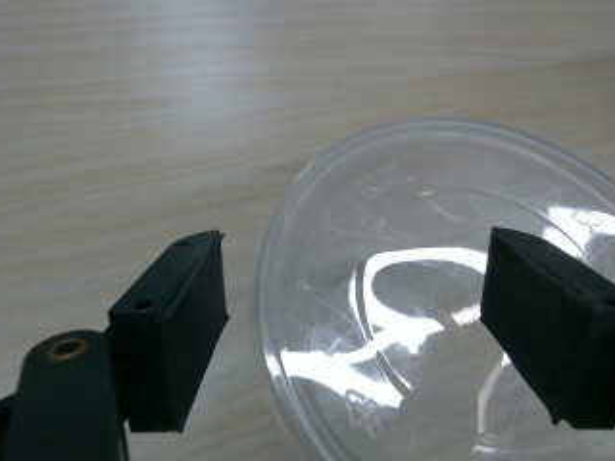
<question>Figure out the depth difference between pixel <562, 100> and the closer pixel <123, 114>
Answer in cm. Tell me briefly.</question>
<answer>3.6 centimeters farther.</answer>
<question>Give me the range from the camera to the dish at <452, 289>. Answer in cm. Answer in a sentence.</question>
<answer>The camera is 17.7 centimeters from the dish at <452, 289>.</answer>
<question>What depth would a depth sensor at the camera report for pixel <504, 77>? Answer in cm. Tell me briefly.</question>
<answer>25.7 centimeters or so.</answer>
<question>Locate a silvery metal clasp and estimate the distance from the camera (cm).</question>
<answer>This photo doesn't show any silvery metal clasp.</answer>
